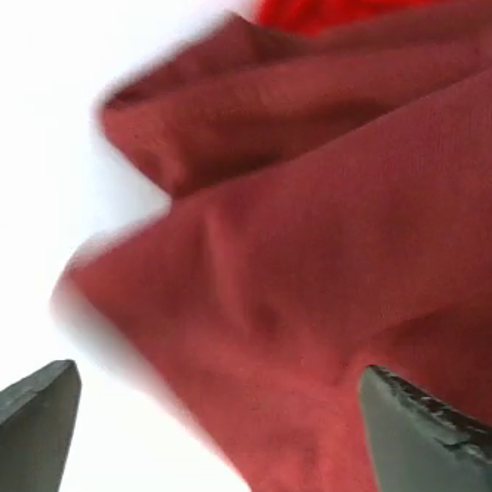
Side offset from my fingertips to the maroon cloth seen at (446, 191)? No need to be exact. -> 5cm to the right.
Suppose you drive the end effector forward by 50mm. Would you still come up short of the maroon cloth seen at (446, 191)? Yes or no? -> No.
